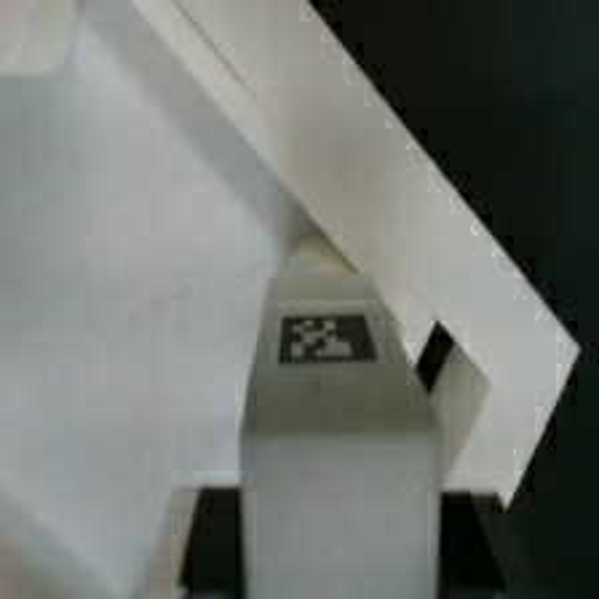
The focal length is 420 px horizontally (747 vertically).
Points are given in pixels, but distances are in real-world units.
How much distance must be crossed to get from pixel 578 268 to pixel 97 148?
176mm

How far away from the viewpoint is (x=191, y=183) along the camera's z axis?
0.492ft

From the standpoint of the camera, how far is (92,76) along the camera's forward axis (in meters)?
0.145

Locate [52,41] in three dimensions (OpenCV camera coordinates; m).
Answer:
(-0.080, -0.045, 0.134)

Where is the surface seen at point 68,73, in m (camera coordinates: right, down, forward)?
(-0.081, -0.043, 0.145)

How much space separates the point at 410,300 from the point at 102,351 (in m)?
0.114

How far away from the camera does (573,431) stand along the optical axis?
0.544 feet

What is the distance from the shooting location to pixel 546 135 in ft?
0.490

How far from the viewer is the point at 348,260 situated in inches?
5.10

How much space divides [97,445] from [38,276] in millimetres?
42

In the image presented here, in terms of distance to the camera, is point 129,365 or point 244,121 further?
point 129,365

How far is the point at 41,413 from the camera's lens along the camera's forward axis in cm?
16.5

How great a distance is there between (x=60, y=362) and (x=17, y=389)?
0.019 meters

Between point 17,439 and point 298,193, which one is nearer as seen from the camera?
point 298,193

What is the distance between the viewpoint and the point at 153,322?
6.24 inches

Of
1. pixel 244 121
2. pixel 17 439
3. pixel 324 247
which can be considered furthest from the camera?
pixel 17 439

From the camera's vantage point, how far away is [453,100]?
0.485 ft

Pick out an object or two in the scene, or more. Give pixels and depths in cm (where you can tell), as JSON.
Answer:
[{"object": "held leg", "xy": [332, 442]}, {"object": "square tabletop", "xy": [135, 268], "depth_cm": 15.5}]
